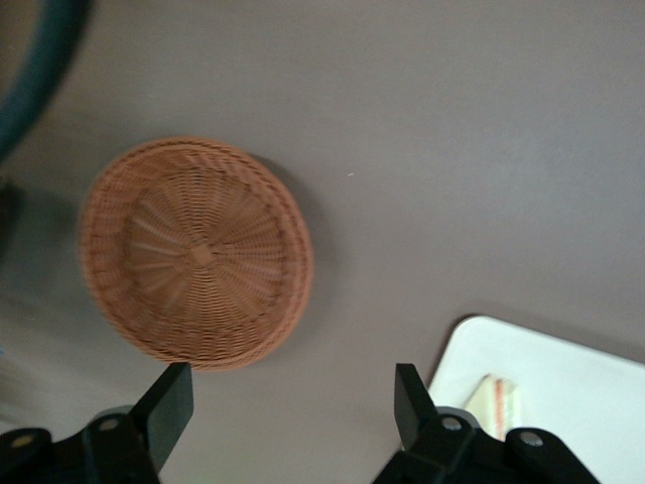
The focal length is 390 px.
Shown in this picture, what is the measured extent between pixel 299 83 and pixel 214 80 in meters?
0.10

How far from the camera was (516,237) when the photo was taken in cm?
48.1

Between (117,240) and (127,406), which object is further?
(127,406)

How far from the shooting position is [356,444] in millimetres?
573

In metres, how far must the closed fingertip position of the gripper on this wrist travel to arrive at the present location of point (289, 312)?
0.31

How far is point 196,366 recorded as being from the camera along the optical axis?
501 mm

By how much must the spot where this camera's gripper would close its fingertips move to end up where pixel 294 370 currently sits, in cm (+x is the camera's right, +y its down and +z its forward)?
(-3.1, 12.2, 39.0)

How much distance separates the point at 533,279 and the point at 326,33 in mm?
391

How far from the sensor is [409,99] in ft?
1.50

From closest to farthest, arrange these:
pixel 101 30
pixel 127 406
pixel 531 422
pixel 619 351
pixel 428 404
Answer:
pixel 428 404 < pixel 101 30 < pixel 619 351 < pixel 531 422 < pixel 127 406

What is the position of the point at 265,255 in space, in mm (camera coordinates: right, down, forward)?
(-76, 11, 500)

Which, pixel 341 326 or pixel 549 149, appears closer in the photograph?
pixel 549 149

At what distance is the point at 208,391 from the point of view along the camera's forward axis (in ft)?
1.89

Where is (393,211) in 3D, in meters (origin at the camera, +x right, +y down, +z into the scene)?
(0.085, -0.045, 0.488)

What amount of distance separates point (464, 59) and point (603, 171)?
209mm

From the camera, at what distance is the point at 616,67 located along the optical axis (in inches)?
16.81

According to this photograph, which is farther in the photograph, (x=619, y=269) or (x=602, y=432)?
(x=602, y=432)

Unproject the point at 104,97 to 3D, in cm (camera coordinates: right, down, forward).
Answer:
(-27.8, -18.9, 48.9)

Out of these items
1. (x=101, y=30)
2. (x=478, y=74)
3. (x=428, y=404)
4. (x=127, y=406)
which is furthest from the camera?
(x=127, y=406)

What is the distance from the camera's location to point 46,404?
24.00 inches

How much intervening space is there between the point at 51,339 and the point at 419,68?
2.083 feet

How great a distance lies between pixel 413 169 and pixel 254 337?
29.0 cm

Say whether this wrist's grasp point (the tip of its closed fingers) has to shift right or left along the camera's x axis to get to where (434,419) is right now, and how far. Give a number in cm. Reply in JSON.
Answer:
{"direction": "right", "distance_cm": 4.3}

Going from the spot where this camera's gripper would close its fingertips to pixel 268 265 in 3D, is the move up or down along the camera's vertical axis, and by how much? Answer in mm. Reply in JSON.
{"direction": "up", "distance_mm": 29}

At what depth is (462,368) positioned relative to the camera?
52.5 centimetres

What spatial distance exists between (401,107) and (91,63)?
385mm

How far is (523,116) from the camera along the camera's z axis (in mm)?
448
